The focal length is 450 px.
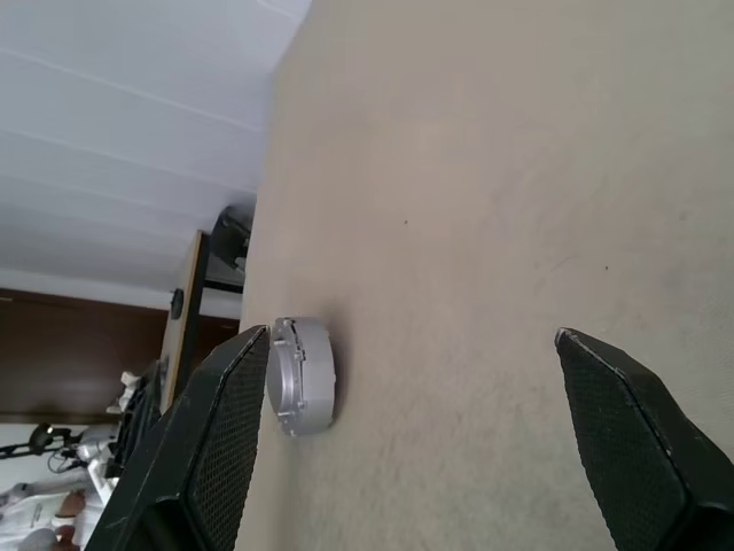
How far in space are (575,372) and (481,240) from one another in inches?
5.07

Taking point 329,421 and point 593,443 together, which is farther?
point 329,421

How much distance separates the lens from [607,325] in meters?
0.152

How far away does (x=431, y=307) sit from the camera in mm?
243

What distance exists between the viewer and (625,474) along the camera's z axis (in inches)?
2.97

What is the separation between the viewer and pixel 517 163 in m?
0.204

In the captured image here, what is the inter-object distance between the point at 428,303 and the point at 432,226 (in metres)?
0.044

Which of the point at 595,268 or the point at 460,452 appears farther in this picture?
the point at 460,452

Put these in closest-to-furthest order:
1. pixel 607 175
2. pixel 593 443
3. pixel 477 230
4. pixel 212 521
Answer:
pixel 212 521, pixel 593 443, pixel 607 175, pixel 477 230

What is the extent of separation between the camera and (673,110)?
0.474 feet

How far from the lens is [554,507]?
159 mm

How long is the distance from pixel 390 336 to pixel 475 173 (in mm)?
108

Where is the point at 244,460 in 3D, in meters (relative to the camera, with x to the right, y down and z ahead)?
(-0.021, 0.034, 0.083)

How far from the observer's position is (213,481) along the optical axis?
68mm

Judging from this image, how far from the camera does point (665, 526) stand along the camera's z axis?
0.211 ft

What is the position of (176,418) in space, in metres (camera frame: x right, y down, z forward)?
(-0.029, 0.022, 0.070)

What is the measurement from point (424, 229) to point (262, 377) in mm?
181

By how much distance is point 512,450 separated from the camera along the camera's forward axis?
180 millimetres

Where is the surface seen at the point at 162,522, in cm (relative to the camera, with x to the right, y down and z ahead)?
(-2.6, 3.3, 5.9)

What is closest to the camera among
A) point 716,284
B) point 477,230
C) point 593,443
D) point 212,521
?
point 212,521

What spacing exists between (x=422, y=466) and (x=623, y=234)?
0.146 meters

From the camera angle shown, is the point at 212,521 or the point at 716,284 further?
the point at 716,284

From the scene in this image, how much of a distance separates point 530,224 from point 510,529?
122 millimetres
